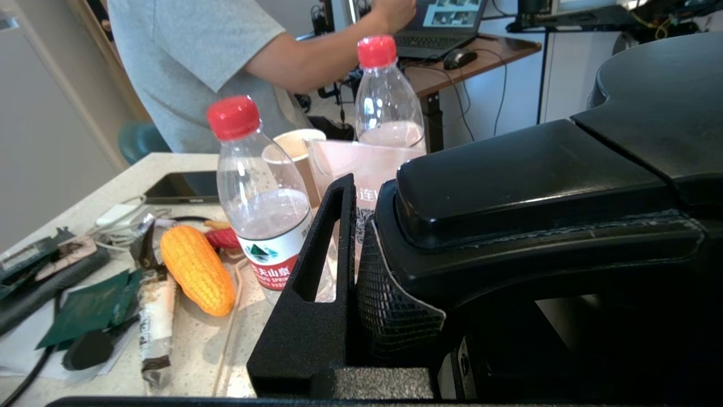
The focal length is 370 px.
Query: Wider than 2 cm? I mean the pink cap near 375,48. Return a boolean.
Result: True
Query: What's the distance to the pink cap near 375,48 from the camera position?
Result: 30.2 cm or so.
